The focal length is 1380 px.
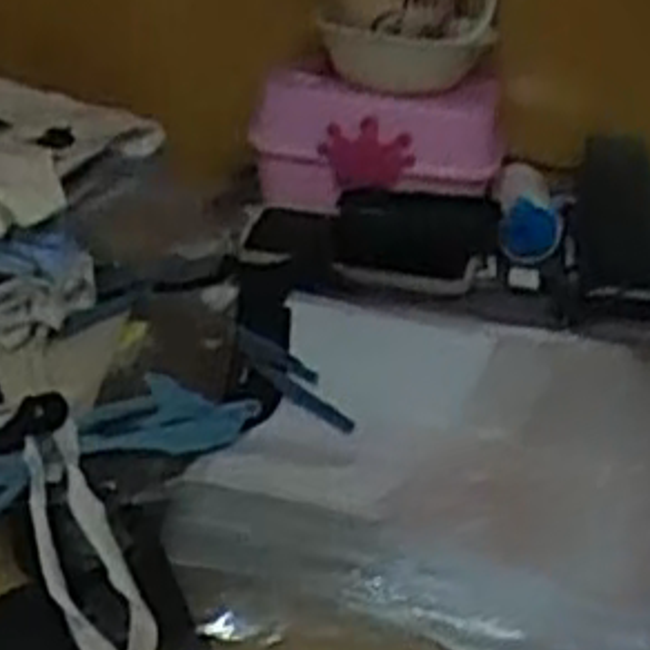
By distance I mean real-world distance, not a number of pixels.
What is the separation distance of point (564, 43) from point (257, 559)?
0.489 m

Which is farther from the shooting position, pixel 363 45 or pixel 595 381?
pixel 363 45

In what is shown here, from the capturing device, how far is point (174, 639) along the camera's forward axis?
25.03 inches

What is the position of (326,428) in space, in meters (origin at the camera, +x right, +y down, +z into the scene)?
(0.001, 0.058, 0.770)

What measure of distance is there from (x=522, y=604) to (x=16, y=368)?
0.337 meters

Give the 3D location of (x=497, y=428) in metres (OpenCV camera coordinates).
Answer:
(0.095, 0.057, 0.755)

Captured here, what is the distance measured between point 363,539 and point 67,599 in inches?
5.61

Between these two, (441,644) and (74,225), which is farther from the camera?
(74,225)

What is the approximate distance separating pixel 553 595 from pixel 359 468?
5.20 inches

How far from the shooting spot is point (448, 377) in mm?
795

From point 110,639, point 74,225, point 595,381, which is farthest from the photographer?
point 74,225

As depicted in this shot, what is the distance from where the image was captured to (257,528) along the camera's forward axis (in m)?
0.678

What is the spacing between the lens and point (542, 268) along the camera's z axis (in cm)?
97.0

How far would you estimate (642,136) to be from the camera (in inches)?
41.17

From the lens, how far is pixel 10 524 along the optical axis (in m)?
0.693

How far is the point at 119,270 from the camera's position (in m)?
0.877

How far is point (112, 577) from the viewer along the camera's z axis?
2.167 ft

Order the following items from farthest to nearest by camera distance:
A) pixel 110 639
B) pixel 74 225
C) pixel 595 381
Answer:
pixel 74 225, pixel 595 381, pixel 110 639

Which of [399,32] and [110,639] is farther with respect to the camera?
[399,32]

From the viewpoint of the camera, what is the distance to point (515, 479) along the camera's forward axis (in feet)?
2.320

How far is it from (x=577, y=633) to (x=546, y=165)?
1.666ft

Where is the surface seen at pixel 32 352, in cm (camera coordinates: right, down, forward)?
(-17.0, 1.6, 80.4)

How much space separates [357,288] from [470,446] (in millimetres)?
209
